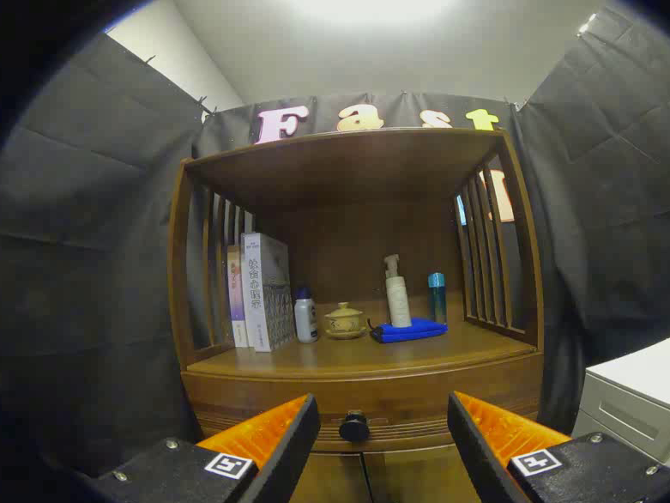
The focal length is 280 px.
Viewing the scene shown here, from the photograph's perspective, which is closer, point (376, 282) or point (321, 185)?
point (321, 185)

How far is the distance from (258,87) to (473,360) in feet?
9.612

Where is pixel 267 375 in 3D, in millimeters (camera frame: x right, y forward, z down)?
(-99, 341, 189)

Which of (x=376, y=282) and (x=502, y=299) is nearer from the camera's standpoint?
(x=502, y=299)

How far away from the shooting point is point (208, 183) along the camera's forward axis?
49.9cm

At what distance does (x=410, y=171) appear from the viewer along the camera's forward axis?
1.718 feet

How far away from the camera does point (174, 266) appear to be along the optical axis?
381mm

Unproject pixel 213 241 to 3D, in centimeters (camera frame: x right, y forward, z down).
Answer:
(-24.1, 51.8, -2.7)

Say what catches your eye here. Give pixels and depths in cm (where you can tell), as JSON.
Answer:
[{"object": "teal bottle", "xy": [436, 297], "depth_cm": 56.3}, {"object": "brown wooden cabinet", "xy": [359, 369], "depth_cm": 34.3}, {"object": "white cabinet", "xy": [667, 390]}, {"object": "small white bottle", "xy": [305, 316], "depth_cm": 54.8}, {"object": "folded blue cloth", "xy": [409, 330], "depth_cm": 48.6}, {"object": "white pump bottle", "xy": [397, 292], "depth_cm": 58.6}]

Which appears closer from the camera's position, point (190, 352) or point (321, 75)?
point (190, 352)

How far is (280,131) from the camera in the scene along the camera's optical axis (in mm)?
1320

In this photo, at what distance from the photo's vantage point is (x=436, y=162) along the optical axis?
48.0 cm

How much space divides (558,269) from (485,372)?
0.983m

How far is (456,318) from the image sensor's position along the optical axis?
63.4 centimetres

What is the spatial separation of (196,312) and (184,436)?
21.26 inches

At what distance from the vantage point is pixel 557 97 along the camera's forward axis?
0.923 m

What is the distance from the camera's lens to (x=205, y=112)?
135.1cm

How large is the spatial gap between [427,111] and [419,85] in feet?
3.152
